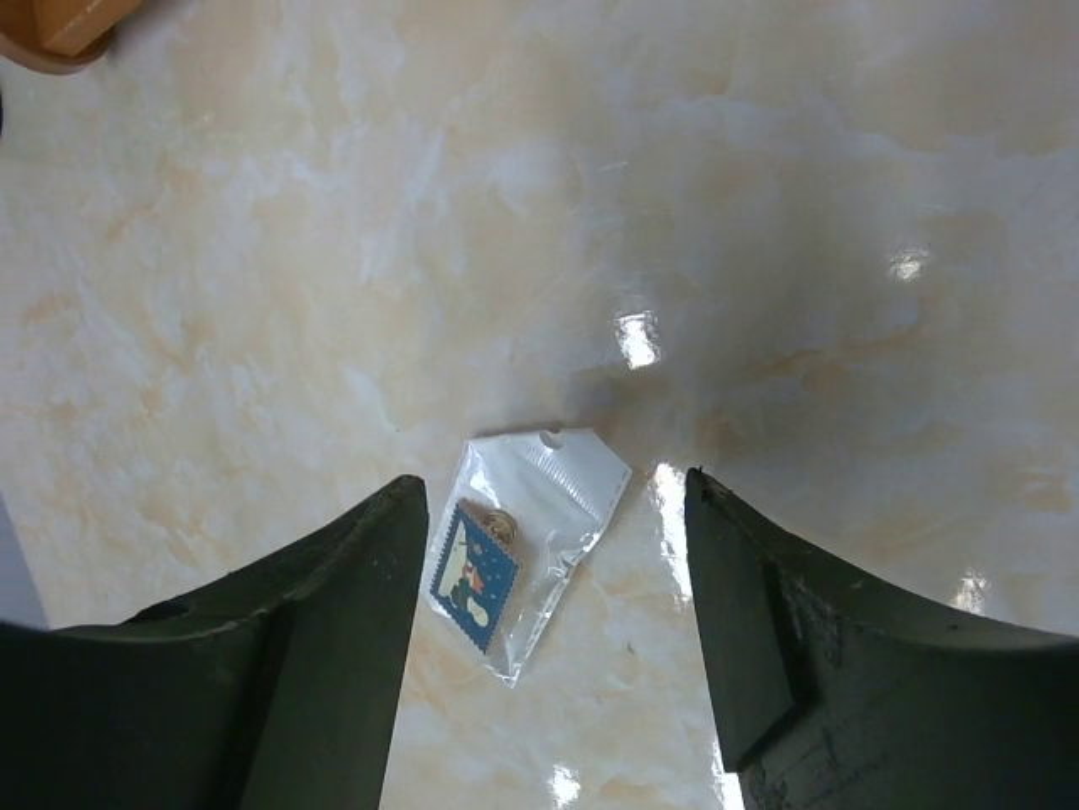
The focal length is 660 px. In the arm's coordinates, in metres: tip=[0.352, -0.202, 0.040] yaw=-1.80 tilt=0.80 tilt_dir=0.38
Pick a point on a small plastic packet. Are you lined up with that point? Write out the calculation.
Small plastic packet: pixel (533, 498)
Going straight down, the gripper lands at: (601, 461)
Gap right in the image: about -0.021 m
Gap up in the image: about -0.014 m
Image right, in the arm's axes = (cos(yaw), sin(yaw)) = (cos(-1.80), sin(-1.80)) = (-0.227, -0.974)
Image up, in the arm's axes = (-sin(yaw), cos(yaw)) = (0.974, -0.227)
Move = gap right * image right + gap up * image up = -0.021 * (-0.227, -0.974) + (-0.014) * (0.974, -0.227) = (-0.009, 0.024) m
New position = tip + move = (0.352, -0.202) + (-0.009, 0.024) = (0.343, -0.178) m
Length of the move = sqrt((-0.009)^2 + 0.024^2) = 0.026 m
Lined up (within 0.02 m)? 0.026 >= 0.02, so no
